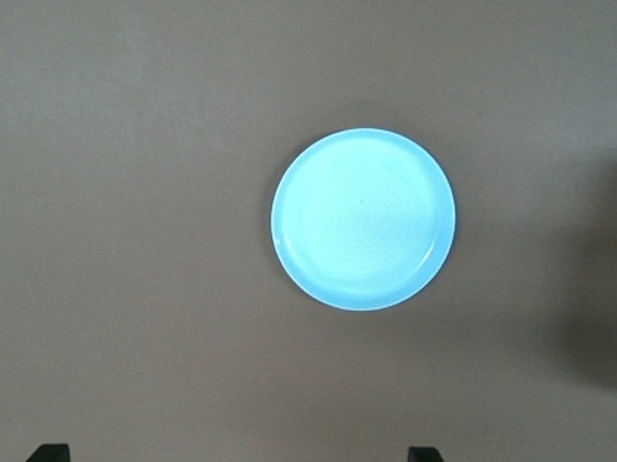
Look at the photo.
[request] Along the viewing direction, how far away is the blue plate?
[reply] roughly 59.0cm
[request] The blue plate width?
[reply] roughly 18.7cm
